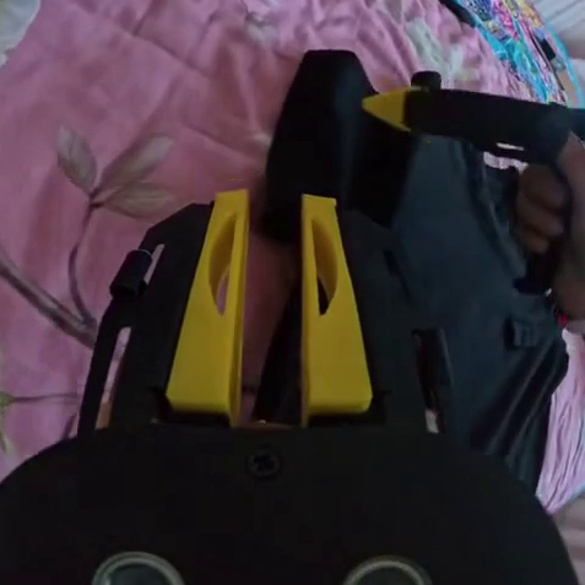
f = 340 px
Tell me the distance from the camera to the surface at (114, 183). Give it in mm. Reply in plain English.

Roughly 207 millimeters.

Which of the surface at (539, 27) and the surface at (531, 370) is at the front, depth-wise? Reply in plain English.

The nearer one is the surface at (531, 370).

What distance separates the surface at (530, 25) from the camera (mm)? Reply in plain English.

That's 1102 millimeters.

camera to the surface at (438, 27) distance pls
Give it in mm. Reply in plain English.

It's 495 millimeters away.

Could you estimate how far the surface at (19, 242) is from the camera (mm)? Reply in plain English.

The camera is 171 millimeters from the surface at (19, 242).

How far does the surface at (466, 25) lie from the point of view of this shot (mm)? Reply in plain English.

About 582 millimeters from the camera.

